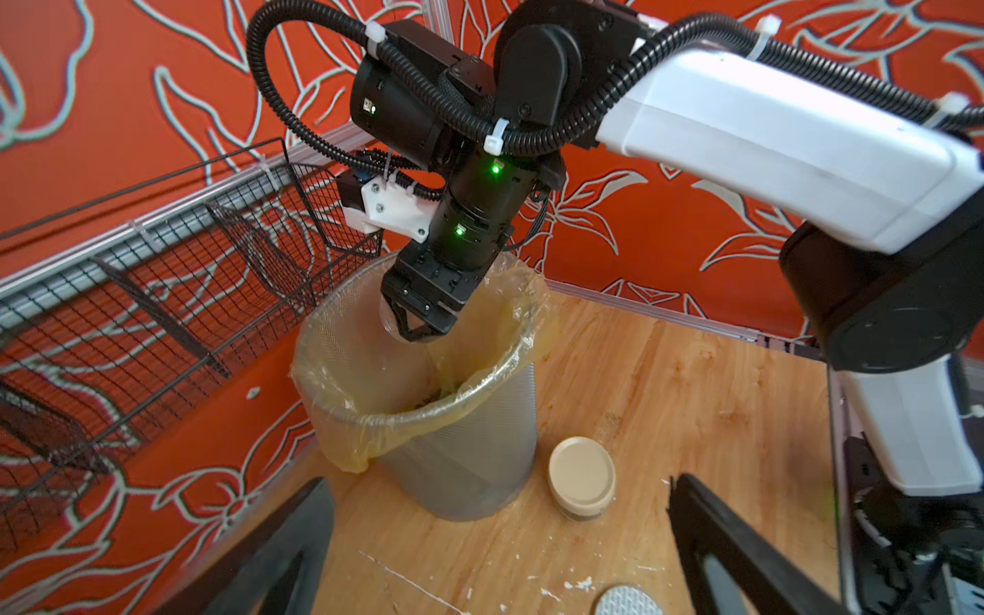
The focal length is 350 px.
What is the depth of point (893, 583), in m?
0.366
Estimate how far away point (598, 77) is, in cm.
18.0
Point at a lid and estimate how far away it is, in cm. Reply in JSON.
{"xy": [582, 468], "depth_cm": 42.5}
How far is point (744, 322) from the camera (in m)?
0.693
